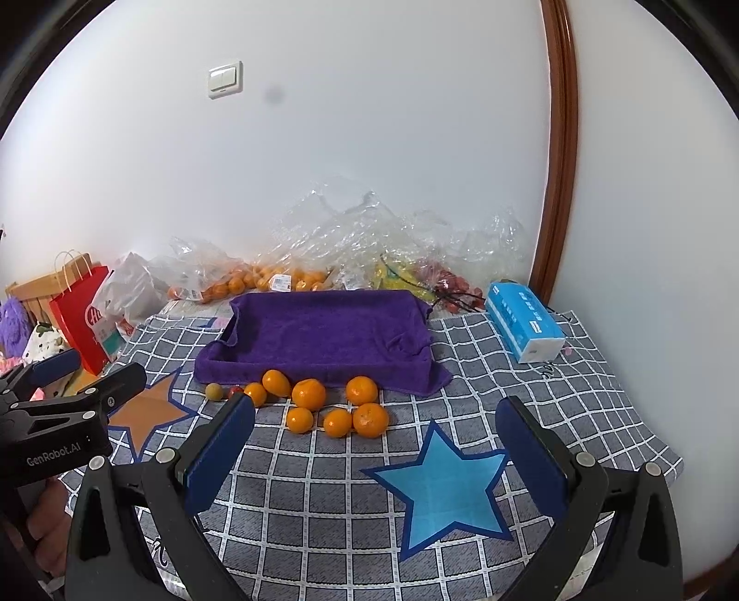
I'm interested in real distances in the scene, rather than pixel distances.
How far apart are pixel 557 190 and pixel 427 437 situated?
0.64m

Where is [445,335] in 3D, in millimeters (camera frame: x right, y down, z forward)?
(123, 37, 483)

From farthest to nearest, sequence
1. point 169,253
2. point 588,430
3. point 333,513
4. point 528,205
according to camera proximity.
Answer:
point 528,205 > point 169,253 > point 588,430 > point 333,513

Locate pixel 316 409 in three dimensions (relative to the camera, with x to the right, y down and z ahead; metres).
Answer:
(-0.074, 0.120, 0.339)

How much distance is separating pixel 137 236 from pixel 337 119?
0.65m

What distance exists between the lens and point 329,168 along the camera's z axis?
1.831 feet

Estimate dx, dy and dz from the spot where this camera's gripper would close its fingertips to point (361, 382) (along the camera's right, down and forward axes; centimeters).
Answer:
(-1.7, 5.0, 22.7)

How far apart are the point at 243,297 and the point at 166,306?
25.7cm

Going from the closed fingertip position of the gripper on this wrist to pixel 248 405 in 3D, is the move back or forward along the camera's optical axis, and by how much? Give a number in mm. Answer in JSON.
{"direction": "back", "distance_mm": 28}

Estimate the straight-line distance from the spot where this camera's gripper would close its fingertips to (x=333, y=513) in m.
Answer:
0.20

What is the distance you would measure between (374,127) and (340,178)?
0.14 metres

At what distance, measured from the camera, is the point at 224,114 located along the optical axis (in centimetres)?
46.5

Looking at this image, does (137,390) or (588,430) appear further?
(588,430)

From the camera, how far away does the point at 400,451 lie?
30.0 cm

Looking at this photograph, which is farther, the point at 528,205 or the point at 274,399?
the point at 528,205

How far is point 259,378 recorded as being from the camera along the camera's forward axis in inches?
14.68

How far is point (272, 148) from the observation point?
0.52 m

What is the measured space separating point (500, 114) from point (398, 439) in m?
0.69

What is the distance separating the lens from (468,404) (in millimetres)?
342

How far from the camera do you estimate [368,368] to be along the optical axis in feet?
1.23

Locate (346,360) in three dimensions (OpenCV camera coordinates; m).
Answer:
(-0.043, 0.069, 0.427)

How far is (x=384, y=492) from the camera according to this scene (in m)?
0.25

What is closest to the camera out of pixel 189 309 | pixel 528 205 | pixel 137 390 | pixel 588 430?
pixel 137 390

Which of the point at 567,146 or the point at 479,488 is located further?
the point at 567,146

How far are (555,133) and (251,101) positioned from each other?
71.5 centimetres

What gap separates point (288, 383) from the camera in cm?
36.2

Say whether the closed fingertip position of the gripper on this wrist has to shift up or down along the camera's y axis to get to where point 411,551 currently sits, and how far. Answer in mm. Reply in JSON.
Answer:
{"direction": "down", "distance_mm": 187}
